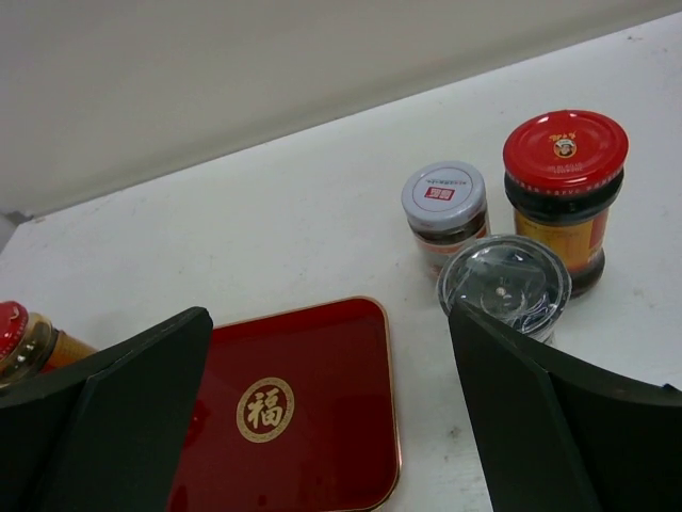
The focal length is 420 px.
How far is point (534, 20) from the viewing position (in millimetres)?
502

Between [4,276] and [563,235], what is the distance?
790 mm

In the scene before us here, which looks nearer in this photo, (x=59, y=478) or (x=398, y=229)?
(x=59, y=478)

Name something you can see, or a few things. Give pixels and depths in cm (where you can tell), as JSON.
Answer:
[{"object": "grey-capped jar", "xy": [444, 208], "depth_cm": 29.7}, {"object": "clear-lidded shaker", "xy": [503, 282]}]

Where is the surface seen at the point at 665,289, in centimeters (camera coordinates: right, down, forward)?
(23.6, 2.2, 30.3)

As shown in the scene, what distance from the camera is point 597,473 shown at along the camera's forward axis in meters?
0.063

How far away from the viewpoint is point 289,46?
1.735 feet

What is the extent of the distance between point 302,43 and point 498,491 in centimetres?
54.4

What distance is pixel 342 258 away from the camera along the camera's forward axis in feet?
1.412

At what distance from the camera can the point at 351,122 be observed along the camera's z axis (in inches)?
22.31

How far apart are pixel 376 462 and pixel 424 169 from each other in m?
0.222

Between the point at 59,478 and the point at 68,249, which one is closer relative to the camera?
the point at 59,478

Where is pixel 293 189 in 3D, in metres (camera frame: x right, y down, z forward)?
(-0.062, -0.088, 0.525)

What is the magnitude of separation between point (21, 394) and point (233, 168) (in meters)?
0.560

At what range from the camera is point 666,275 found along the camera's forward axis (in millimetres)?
308

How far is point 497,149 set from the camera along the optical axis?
0.443m

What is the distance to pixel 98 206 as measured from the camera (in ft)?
2.247

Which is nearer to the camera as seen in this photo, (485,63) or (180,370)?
(180,370)
